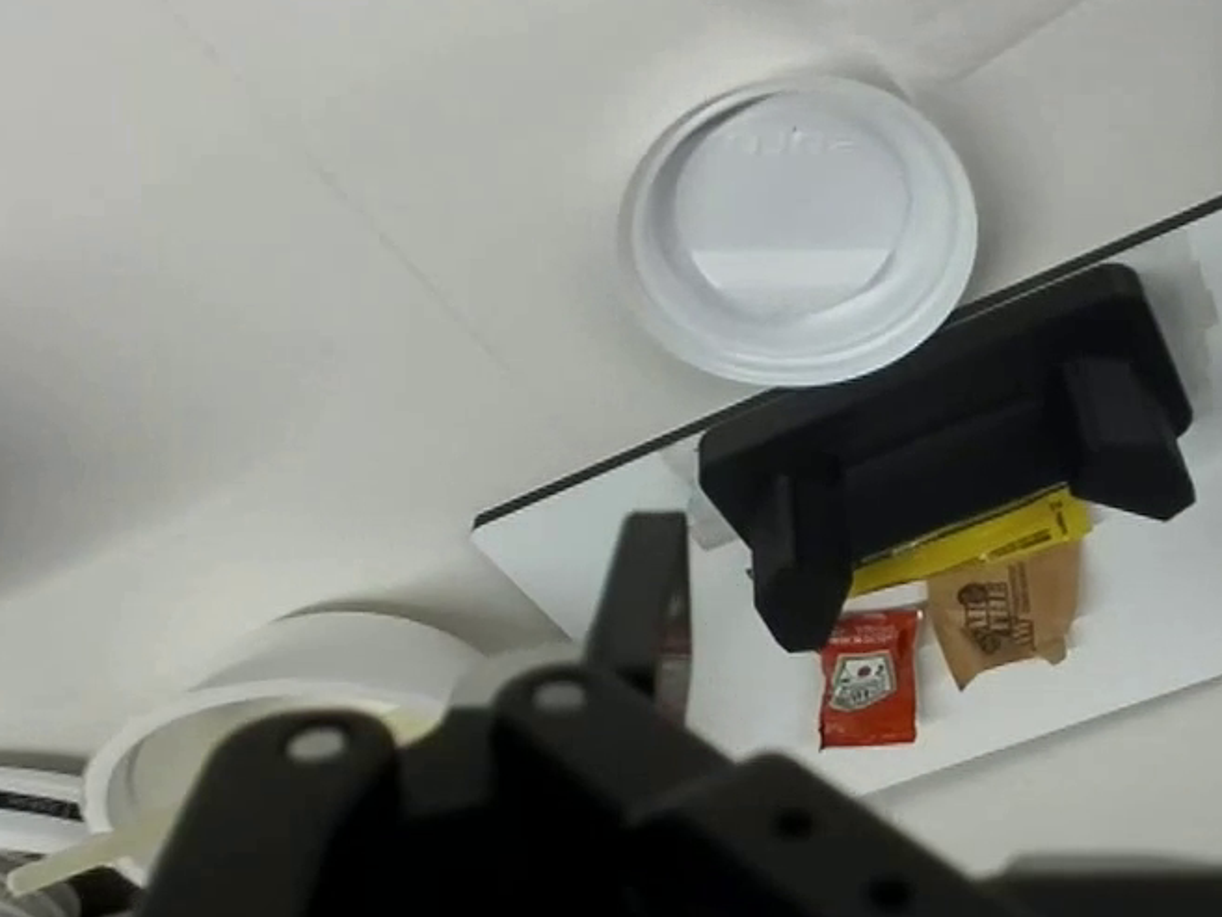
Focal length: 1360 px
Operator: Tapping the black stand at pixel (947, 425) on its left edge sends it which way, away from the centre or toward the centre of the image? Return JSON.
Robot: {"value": "away from the centre"}
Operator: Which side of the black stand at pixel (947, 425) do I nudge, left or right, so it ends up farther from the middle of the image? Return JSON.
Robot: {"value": "left"}
